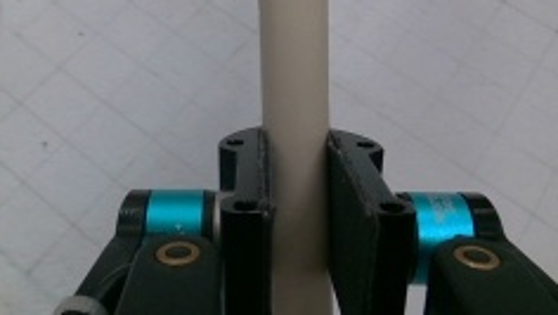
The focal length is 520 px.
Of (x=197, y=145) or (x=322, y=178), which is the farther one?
(x=197, y=145)

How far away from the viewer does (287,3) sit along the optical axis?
95 mm

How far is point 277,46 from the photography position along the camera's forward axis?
0.311ft

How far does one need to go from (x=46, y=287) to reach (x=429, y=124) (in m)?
0.142

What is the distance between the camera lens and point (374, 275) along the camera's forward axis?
77mm

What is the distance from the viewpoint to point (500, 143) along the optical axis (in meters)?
0.191

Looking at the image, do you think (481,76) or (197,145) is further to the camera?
(481,76)

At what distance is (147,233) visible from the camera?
0.082 m

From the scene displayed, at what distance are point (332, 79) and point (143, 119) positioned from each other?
0.072 m

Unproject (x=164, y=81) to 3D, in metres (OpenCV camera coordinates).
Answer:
(-0.043, -0.028, 0.188)

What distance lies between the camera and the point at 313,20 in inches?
3.74

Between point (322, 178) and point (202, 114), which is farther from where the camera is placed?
point (202, 114)

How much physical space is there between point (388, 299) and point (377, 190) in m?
0.017

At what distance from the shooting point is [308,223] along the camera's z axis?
0.336ft

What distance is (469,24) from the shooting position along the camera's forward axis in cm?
21.2

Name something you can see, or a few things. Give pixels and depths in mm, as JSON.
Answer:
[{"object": "pale handle", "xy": [289, 43], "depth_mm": 94}]

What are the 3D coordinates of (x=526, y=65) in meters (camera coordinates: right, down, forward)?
(0.097, -0.036, 0.207)

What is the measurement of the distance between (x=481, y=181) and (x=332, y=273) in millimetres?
105
